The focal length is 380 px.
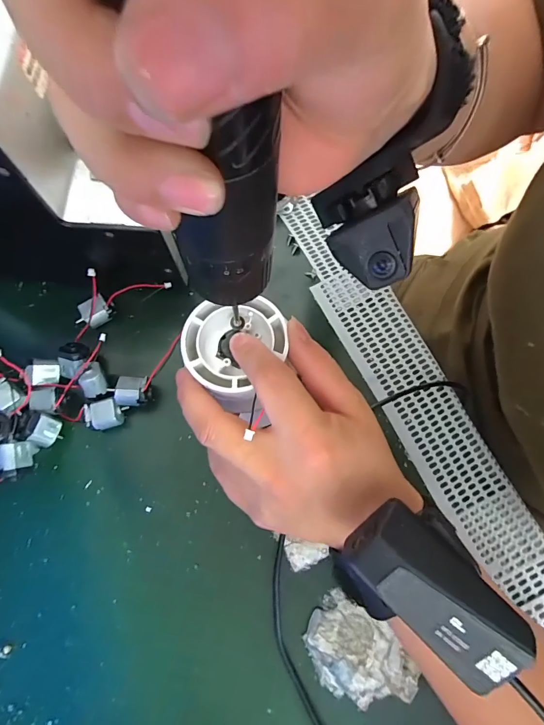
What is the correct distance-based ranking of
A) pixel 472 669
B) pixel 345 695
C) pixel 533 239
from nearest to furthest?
pixel 472 669, pixel 533 239, pixel 345 695

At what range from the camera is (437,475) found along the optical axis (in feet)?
0.812

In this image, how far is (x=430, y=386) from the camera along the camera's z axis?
0.262 meters

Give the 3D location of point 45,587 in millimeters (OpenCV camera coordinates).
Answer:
(-138, 137, 231)

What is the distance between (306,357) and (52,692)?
0.237m

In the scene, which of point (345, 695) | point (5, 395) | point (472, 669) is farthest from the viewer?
point (5, 395)

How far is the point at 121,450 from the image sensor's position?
0.256 metres

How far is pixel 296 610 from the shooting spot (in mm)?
228

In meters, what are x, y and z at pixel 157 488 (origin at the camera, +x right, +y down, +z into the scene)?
(-0.075, 0.083, 0.249)

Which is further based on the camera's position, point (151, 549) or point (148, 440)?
point (148, 440)

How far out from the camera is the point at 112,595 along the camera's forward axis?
22.9 cm

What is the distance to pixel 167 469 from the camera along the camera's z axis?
254 mm

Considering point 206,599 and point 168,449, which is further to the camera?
point 168,449

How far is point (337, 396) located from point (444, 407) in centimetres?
11.4

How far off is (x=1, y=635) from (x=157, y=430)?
0.471ft

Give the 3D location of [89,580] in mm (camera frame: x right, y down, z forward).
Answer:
(-111, 133, 232)

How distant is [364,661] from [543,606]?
0.365 feet

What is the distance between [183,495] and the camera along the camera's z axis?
0.248 m

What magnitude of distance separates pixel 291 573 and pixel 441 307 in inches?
9.76

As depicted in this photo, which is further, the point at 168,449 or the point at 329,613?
the point at 168,449

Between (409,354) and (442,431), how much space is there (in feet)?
0.186

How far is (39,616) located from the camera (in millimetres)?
227

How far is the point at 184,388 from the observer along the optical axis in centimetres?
18.7
